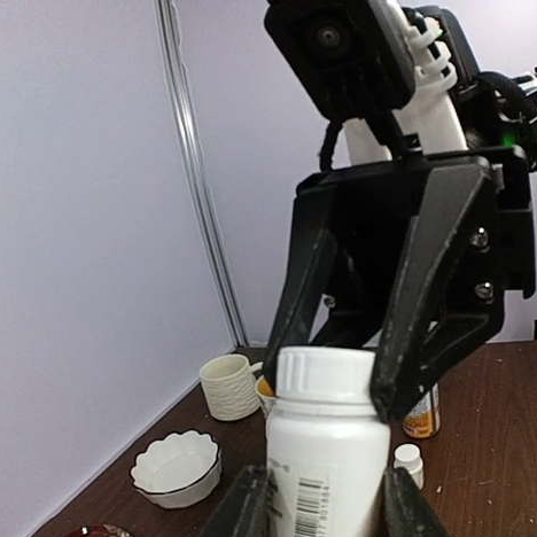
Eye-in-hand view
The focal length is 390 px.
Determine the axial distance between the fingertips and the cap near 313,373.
Approx. 8 mm.
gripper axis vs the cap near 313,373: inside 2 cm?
no
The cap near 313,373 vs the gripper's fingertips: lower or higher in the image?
Higher.
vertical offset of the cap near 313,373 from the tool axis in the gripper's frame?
Up 33 mm.
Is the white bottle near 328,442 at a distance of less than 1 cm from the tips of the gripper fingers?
no
